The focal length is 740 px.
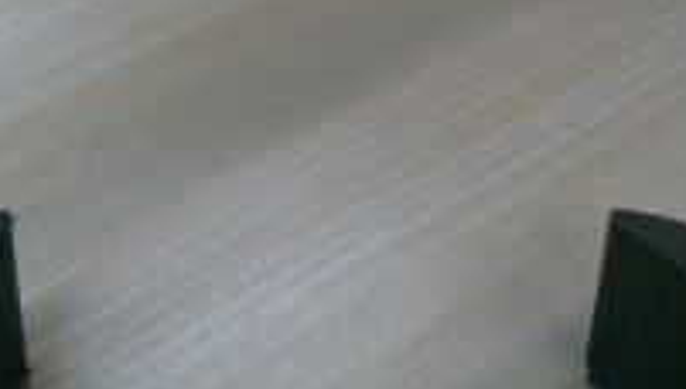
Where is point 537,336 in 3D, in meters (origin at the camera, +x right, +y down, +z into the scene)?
(0.028, 0.021, 0.114)

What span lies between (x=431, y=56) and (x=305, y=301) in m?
0.053

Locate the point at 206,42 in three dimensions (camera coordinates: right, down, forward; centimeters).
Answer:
(-2.5, -2.7, 13.3)

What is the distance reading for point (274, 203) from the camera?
0.389 feet

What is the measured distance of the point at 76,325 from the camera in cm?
10.5

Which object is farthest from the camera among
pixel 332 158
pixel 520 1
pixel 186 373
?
pixel 520 1

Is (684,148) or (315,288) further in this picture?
(684,148)

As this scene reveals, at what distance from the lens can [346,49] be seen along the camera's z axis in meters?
0.136

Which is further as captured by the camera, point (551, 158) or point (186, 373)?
point (551, 158)

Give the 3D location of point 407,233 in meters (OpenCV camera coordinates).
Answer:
(0.010, 0.006, 0.119)

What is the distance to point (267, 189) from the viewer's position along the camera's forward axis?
0.393 feet

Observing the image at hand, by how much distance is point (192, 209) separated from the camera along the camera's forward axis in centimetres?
11.6

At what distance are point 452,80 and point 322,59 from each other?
2.3 centimetres

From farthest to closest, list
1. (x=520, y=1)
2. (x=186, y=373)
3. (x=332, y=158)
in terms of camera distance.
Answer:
(x=520, y=1), (x=332, y=158), (x=186, y=373)

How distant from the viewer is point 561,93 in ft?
0.449

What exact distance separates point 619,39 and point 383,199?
5.8 cm

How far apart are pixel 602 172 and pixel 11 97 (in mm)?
101

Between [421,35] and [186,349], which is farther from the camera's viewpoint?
[421,35]

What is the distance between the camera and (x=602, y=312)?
0.325 ft

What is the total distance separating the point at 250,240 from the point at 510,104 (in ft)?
0.173

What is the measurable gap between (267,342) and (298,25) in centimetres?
6.1

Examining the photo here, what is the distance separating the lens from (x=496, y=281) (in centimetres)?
11.7

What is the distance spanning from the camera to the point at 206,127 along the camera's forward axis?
12.4 centimetres
